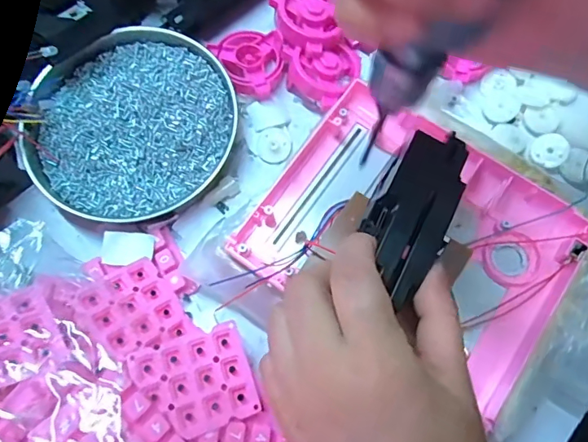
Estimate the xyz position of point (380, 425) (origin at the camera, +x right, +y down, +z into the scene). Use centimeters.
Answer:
(3.3, 7.7, 17.6)

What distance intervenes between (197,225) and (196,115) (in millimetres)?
72

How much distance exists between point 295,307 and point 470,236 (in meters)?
0.124

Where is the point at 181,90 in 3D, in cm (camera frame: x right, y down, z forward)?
(-7.4, -8.5, 30.6)

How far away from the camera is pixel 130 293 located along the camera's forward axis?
26.6cm

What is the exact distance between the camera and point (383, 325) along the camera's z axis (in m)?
0.180

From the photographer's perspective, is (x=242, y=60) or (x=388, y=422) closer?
(x=388, y=422)

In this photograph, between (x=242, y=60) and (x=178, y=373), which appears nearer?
(x=178, y=373)

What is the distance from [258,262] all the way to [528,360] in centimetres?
15.2

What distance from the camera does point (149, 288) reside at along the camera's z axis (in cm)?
27.3

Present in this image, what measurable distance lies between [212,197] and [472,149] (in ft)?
0.539

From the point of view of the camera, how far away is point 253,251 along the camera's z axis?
263 mm

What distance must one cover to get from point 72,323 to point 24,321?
22mm

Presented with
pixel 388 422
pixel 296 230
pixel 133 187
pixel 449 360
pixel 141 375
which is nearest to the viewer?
pixel 388 422

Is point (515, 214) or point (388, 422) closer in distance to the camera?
point (388, 422)

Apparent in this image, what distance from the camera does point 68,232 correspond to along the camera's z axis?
300mm

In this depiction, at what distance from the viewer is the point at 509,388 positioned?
0.238 metres

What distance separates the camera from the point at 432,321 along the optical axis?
0.687 ft

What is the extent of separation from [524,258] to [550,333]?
0.140 ft

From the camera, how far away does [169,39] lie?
1.056ft

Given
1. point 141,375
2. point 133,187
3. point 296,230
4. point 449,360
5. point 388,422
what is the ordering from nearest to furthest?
point 388,422, point 449,360, point 141,375, point 296,230, point 133,187

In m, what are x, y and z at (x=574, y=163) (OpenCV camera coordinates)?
(0.184, -0.038, 0.305)

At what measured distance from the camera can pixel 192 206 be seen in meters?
0.303
